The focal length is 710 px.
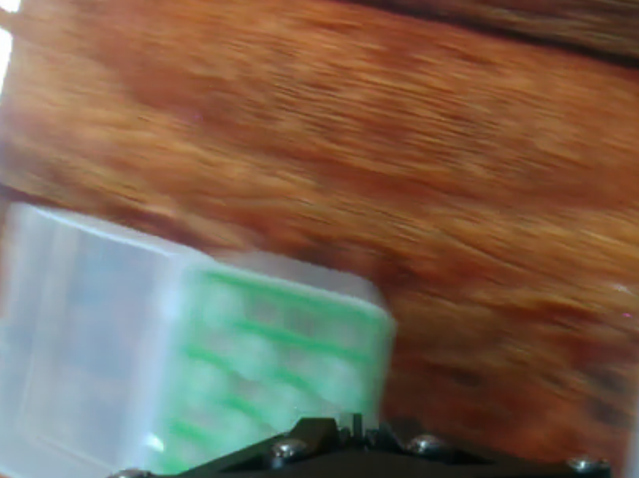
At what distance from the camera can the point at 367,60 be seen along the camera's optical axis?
0.421 metres

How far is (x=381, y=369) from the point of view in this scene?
429 millimetres

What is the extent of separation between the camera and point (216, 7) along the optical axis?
425 millimetres

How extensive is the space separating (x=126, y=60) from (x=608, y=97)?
285 millimetres

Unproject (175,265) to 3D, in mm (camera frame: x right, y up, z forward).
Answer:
(-86, -16, 436)

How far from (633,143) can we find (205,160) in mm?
255

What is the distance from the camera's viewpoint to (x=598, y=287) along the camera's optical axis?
16.51 inches

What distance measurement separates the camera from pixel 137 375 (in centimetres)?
43.7

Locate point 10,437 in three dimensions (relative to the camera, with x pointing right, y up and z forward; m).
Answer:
(-0.185, -0.119, 0.448)

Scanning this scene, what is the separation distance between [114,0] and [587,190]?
30.0 cm

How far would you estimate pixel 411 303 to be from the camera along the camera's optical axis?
0.428 metres

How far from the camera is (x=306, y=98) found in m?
0.425

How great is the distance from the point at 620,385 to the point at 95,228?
1.077 ft

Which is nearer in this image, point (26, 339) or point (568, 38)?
point (568, 38)

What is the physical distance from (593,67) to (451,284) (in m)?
0.154

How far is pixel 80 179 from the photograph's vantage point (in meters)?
0.437

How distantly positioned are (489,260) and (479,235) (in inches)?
0.64

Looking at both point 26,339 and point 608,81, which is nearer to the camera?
point 608,81

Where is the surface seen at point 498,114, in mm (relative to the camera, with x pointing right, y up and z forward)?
(106, 74, 418)

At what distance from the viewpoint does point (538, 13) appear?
1.354 feet
